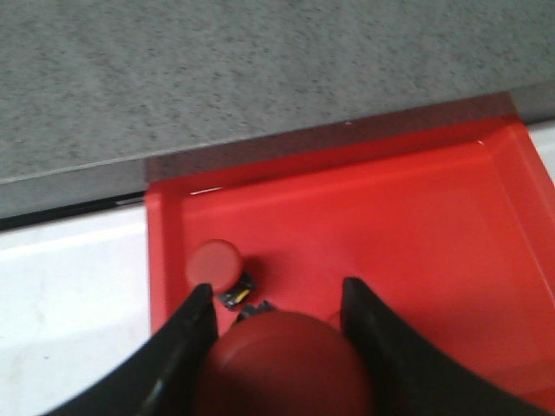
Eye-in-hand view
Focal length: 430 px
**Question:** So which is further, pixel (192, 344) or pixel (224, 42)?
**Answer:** Pixel (224, 42).

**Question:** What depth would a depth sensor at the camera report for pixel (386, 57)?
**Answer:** 33.6 centimetres.

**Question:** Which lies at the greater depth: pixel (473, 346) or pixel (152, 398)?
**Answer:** Pixel (473, 346).

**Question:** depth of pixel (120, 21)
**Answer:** 36.9 centimetres.

